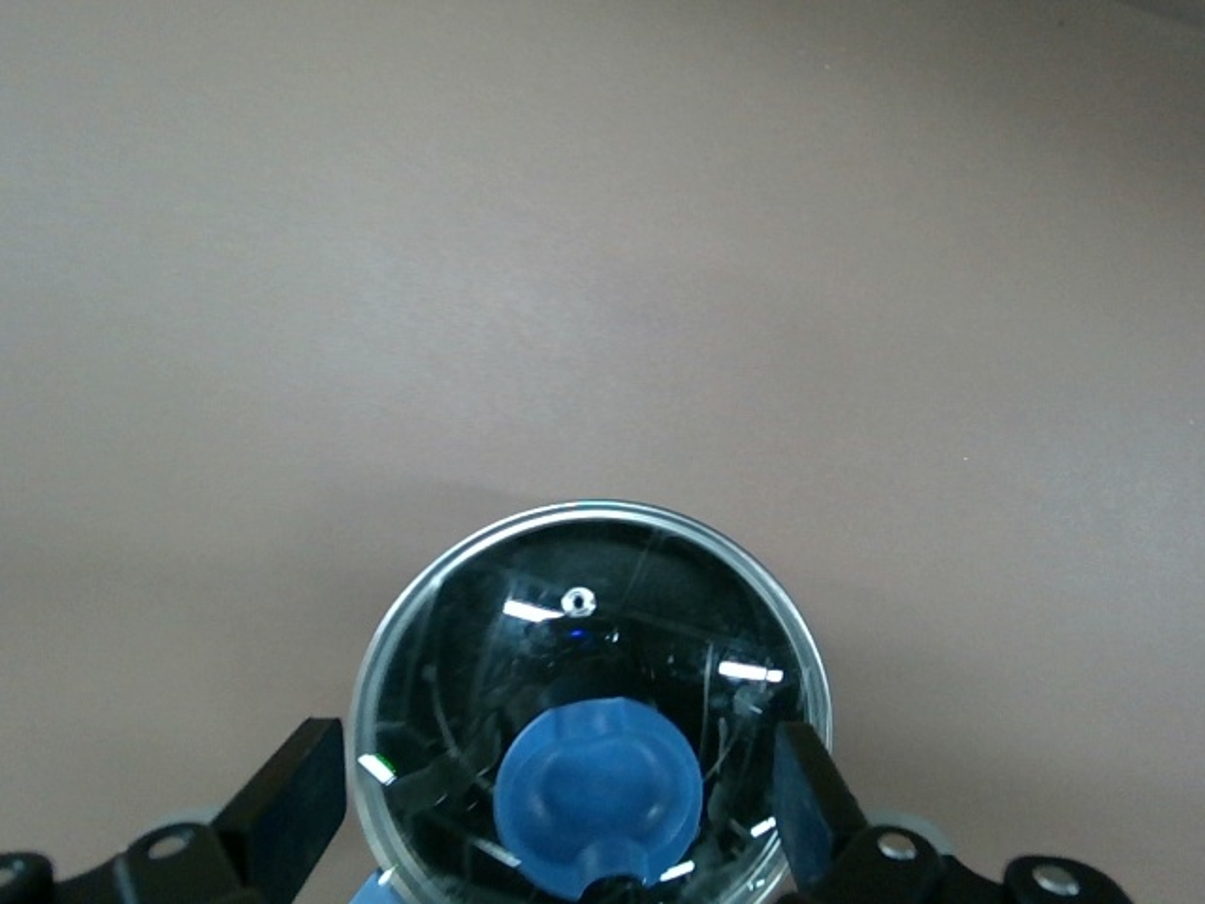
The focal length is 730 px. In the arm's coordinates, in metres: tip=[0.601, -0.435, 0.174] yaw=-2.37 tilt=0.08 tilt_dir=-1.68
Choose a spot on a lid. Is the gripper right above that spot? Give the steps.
Lid: pixel (595, 739)
Where the gripper would land: (562, 615)
Gap right in the image: about 0.010 m
Gap up in the image: about -0.022 m
Image right, in the arm's axes = (cos(yaw), sin(yaw)) = (cos(-2.37), sin(-2.37)) = (-0.717, -0.697)
Image up, in the arm's axes = (-sin(yaw), cos(yaw)) = (0.697, -0.717)
Move = gap right * image right + gap up * image up = 0.010 * (-0.717, -0.697) + (-0.022) * (0.697, -0.717) = (-0.023, 0.009) m
New position = tip + move = (0.601, -0.435) + (-0.023, 0.009) = (0.578, -0.426) m
Distance to move = sqrt((-0.023)^2 + 0.009^2) = 0.025 m
Lined up (within 0.02 m)? 0.025 >= 0.02, so no
